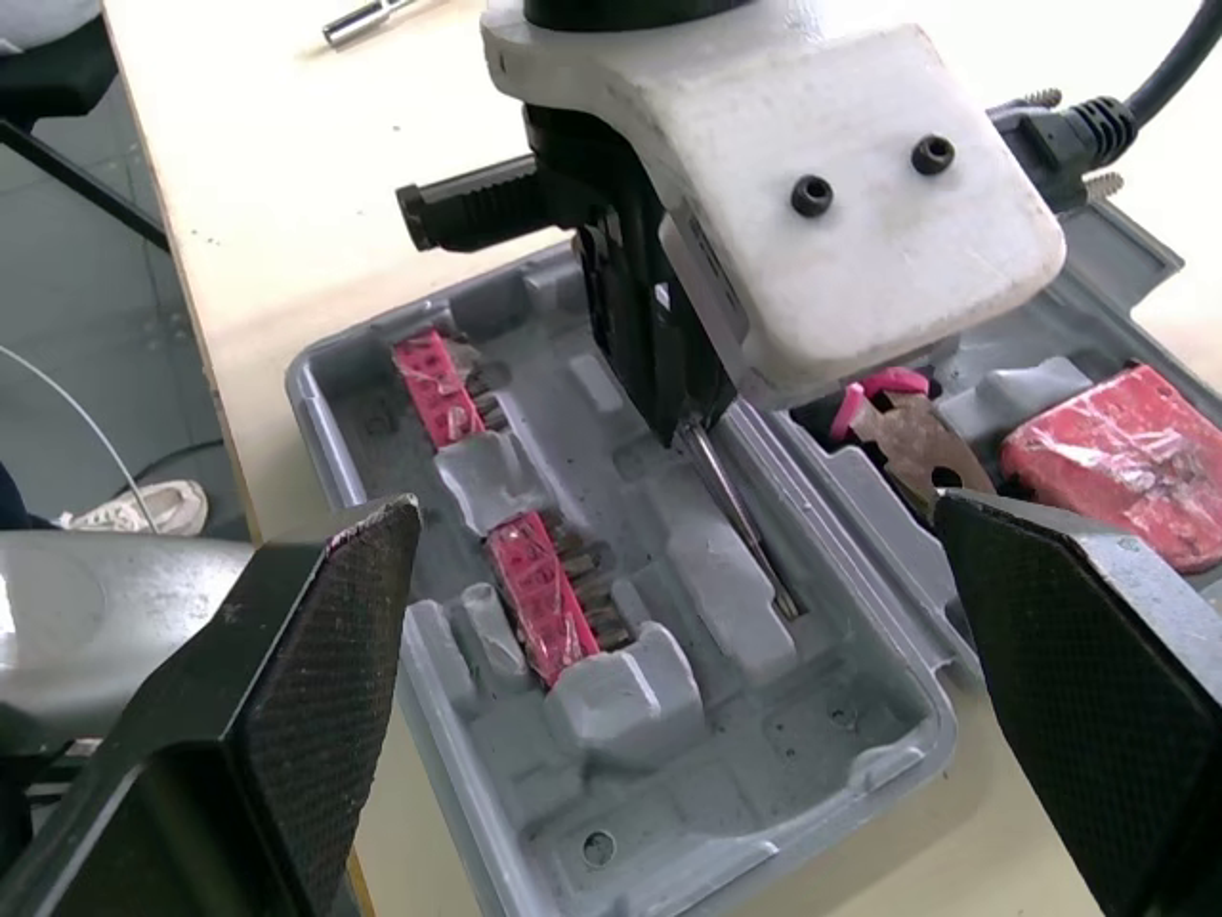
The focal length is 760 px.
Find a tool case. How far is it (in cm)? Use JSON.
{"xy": [690, 763], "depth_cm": 18.8}
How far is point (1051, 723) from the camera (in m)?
0.07
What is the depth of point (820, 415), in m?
0.23
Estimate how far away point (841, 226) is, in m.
0.10
